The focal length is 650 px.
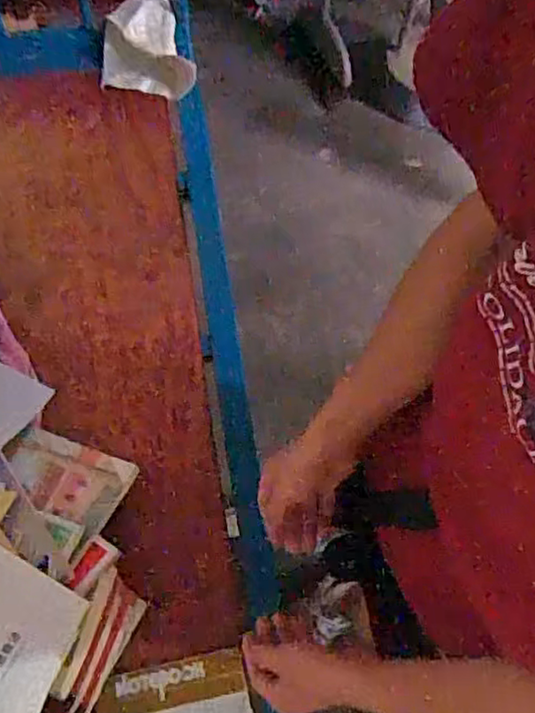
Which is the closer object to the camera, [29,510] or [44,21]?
[29,510]

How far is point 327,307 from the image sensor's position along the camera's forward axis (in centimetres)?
92.8

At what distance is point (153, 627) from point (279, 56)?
0.70 m

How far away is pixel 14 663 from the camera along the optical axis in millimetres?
659

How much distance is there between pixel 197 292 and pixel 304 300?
0.588 feet

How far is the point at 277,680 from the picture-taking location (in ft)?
1.88

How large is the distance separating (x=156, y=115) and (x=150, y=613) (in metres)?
0.82

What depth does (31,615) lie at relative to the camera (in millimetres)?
700

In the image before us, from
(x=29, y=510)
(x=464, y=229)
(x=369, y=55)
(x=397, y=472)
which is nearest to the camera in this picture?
(x=464, y=229)

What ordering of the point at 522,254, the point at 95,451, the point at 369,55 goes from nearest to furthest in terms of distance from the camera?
the point at 522,254 < the point at 369,55 < the point at 95,451

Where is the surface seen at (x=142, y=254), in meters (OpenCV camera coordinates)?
(-0.207, -0.165, 1.071)

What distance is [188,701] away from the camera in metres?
0.81

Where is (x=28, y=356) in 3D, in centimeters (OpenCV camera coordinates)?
(-35.6, 0.2, 95.1)

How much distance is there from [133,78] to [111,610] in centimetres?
86.3

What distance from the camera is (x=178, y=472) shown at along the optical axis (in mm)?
923

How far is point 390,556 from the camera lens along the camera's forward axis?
55.7cm

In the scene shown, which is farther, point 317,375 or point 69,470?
point 317,375

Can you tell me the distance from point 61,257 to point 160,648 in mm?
635

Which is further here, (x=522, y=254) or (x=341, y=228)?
(x=341, y=228)

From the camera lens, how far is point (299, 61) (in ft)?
2.37

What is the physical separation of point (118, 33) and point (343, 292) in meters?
0.60

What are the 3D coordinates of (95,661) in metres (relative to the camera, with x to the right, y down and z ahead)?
(-0.213, 0.377, 0.770)

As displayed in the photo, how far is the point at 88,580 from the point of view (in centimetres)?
76.6
